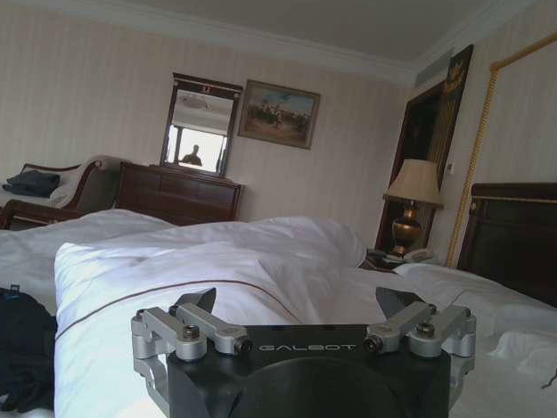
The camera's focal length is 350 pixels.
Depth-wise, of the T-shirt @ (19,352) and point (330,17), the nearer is the T-shirt @ (19,352).
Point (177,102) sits 369 centimeters from the camera.
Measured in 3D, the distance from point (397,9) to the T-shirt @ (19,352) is 320 centimeters.
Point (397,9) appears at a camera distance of 279 centimeters.
